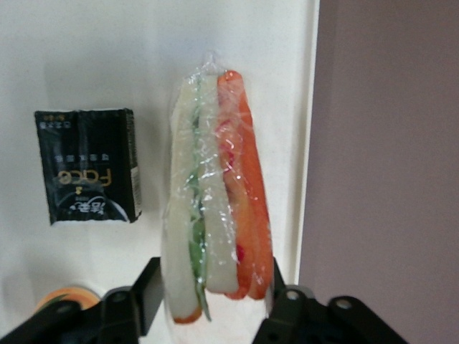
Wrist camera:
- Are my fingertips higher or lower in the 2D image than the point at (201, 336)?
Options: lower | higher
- higher
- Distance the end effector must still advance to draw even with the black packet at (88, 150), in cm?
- 1.8 cm
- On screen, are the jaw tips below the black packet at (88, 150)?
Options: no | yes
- yes
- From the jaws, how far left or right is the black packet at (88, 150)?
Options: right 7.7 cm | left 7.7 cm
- left 7.7 cm
